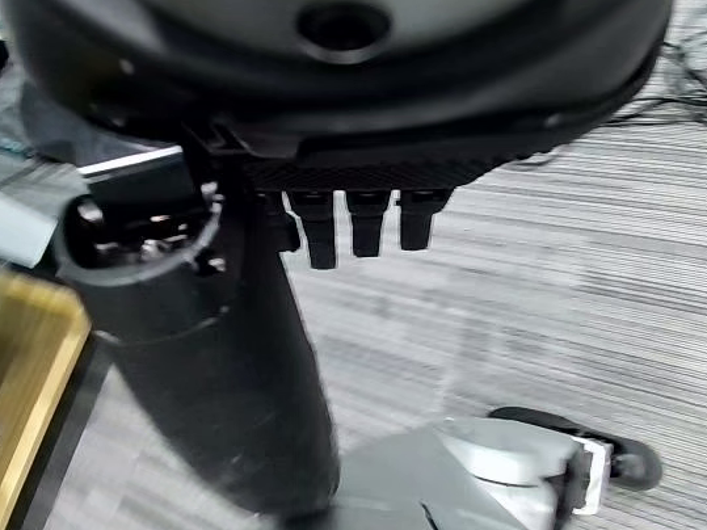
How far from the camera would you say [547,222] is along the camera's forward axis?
62.7 cm

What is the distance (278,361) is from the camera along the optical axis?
0.07 m

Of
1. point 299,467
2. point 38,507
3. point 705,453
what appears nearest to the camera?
point 299,467

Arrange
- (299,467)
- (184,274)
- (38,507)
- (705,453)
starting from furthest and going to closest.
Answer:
(38,507)
(705,453)
(299,467)
(184,274)

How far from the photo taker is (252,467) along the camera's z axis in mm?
73

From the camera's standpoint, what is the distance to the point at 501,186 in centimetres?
66.8

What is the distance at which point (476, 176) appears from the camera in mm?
77

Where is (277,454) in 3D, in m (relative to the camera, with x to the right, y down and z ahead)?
(-0.015, 0.037, 0.075)

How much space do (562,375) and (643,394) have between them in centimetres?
9.1

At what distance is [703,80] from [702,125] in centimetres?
7.6

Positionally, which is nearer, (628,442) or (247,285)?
(247,285)

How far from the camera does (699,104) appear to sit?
0.62m

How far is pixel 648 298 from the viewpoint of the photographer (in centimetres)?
55.6

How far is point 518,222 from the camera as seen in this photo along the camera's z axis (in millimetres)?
639

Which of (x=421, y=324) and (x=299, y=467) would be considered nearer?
(x=299, y=467)

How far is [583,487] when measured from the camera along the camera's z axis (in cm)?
45.4

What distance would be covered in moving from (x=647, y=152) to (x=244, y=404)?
741 mm

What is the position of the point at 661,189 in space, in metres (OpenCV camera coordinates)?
(0.437, -0.106, 0.601)

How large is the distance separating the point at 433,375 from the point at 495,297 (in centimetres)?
15.0

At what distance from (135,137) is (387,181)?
0.04 metres

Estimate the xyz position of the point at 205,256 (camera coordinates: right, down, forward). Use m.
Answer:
(-0.021, -0.001, 0.054)

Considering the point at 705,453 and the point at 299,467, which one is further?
the point at 705,453

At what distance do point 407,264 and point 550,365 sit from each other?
25.2 cm
